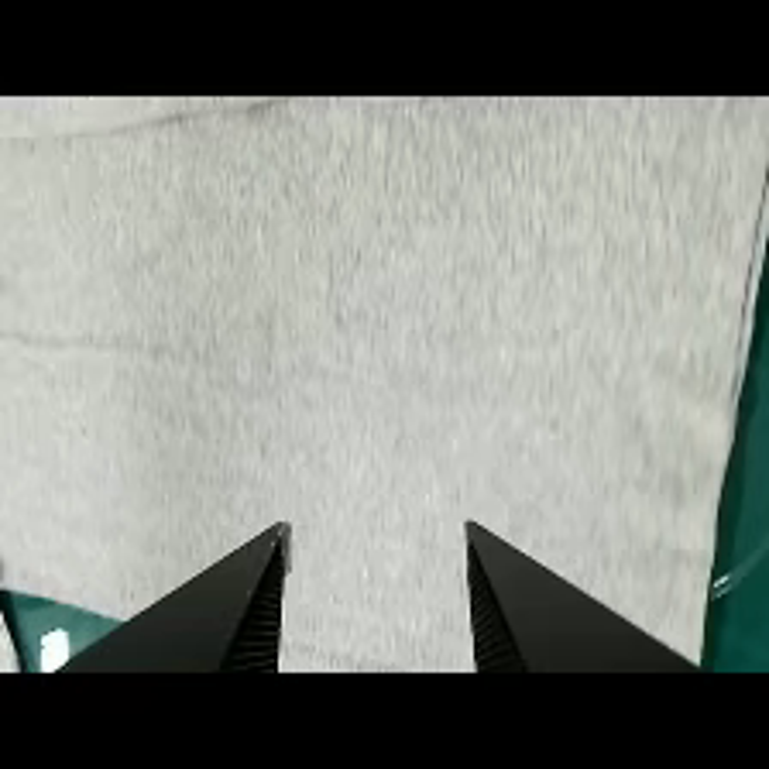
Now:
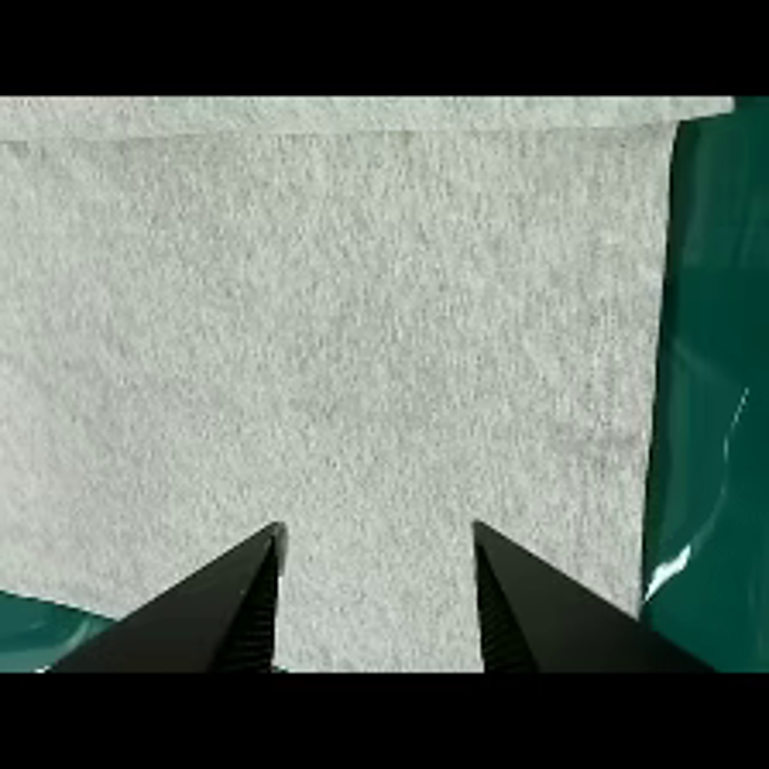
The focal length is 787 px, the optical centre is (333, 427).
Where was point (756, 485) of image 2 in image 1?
out of view
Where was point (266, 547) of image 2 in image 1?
on the gripper
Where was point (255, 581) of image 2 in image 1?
on the gripper
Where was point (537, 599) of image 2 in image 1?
on the gripper
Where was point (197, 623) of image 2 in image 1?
on the gripper
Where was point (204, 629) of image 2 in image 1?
on the gripper
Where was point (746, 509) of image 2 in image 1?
out of view
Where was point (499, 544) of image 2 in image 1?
on the gripper
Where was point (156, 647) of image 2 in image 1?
on the gripper
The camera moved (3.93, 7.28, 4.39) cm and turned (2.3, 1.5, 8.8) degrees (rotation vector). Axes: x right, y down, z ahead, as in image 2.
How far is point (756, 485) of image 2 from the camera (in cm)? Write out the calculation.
In image 1: out of view, so can't triangulate
Estimated depth ≈ 25.9 cm
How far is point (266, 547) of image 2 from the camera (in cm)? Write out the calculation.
In image 1: it moves with the camera, so can't triangulate
Estimated depth ≈ 15.1 cm
